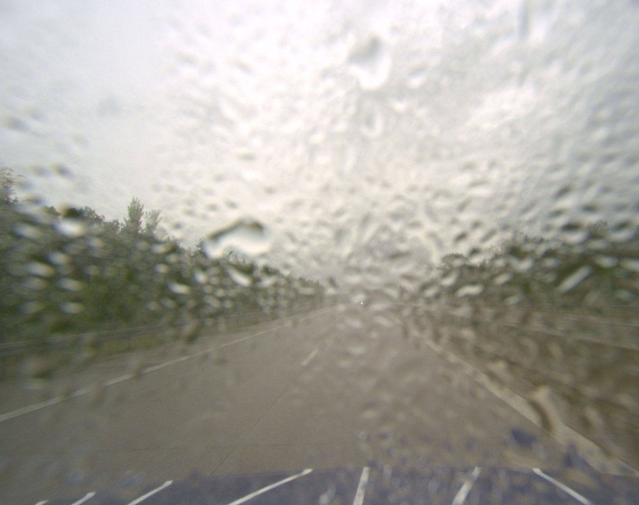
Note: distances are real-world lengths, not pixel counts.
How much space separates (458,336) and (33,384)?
11709mm

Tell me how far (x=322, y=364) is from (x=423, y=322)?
34.5ft

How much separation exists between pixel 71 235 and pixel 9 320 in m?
72.2

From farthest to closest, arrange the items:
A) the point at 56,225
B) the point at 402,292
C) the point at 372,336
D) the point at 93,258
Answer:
1. the point at 93,258
2. the point at 56,225
3. the point at 372,336
4. the point at 402,292

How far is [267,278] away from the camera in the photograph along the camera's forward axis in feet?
135

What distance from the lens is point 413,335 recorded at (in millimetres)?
13244

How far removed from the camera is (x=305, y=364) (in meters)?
8.36

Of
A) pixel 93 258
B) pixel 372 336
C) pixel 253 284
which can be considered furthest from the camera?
pixel 93 258

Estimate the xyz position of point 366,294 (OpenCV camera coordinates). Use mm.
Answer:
(7274, 6328, 48481)

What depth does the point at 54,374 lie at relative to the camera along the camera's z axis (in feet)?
29.7

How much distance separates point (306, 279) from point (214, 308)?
39.4 m

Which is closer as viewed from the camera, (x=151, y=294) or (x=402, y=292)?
(x=402, y=292)

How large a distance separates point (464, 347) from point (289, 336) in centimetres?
829

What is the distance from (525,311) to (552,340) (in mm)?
21290

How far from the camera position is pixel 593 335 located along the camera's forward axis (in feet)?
38.1

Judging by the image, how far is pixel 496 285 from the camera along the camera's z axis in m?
45.2

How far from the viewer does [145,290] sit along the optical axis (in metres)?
19.1

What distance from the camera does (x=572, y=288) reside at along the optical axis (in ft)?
92.8

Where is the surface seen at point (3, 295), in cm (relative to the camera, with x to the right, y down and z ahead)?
(-952, 145, 1163)

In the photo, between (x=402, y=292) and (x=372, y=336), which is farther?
(x=372, y=336)

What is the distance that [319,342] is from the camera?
12.7m

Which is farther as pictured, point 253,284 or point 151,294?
point 253,284

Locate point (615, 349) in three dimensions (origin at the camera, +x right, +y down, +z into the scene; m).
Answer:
(9.08, 2.87, 8.58)
